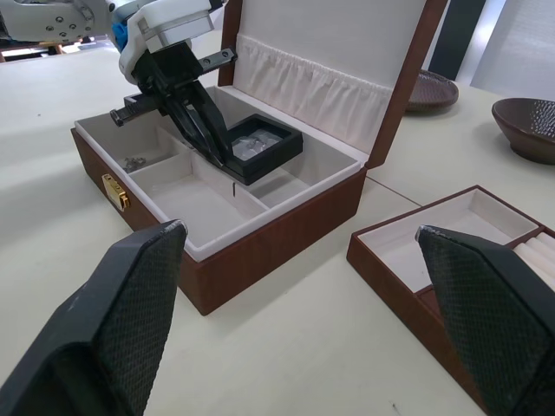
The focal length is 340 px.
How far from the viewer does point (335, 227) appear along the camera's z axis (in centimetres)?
30.2

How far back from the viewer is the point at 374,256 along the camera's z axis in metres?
0.244

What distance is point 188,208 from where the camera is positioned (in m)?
0.311

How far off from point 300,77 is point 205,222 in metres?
0.174

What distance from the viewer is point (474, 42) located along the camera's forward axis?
735mm

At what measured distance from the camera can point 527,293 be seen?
2.49 inches

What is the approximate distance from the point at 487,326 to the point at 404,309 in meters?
0.169

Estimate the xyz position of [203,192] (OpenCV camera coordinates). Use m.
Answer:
(-0.071, -0.016, 0.328)

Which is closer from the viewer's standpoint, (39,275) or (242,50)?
(39,275)

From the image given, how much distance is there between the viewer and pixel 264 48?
0.368m

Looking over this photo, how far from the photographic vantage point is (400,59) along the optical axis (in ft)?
0.867

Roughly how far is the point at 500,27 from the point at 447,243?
0.884 m

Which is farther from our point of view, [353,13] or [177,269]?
[353,13]

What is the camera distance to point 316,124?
339mm

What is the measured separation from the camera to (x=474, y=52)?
0.749m

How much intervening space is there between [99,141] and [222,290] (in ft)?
0.721

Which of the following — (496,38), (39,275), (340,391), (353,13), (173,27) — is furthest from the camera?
(496,38)

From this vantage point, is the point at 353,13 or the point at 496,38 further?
the point at 496,38

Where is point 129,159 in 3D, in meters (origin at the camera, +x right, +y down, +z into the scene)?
(-0.159, -0.055, 0.366)

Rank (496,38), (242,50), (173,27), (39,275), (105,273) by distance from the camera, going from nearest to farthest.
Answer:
1. (105,273)
2. (173,27)
3. (39,275)
4. (242,50)
5. (496,38)

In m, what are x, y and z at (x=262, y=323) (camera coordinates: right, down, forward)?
(-0.009, 0.078, 0.231)

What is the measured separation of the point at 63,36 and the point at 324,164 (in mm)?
258

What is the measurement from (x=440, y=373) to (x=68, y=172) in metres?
0.382
